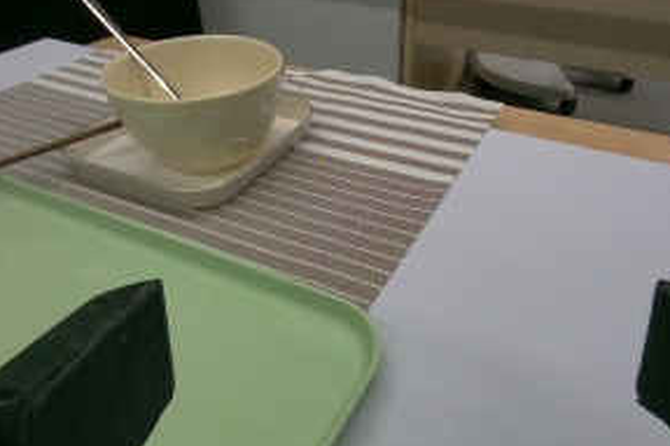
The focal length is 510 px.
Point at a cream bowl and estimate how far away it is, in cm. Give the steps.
Location: (199, 131)
Opposite edges: (110, 103), (276, 103)
Size in the image = 276 - 110 = 166 px
True size ~ 10.3 cm
Distance = focal length * true size / size in the image = 510 * 10.3 / 166 = 31.6 cm
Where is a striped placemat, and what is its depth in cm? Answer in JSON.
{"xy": [327, 218], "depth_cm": 32.5}
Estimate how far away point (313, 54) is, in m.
1.578
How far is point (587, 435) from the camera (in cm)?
21.1
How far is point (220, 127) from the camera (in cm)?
32.0
